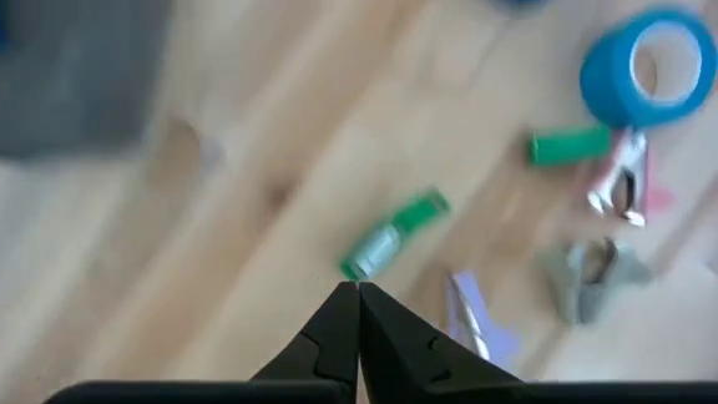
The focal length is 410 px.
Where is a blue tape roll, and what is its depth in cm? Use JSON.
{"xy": [622, 105], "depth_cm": 22.4}
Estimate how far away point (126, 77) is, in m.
0.217
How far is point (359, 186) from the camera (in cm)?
23.5
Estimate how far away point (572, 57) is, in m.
0.240
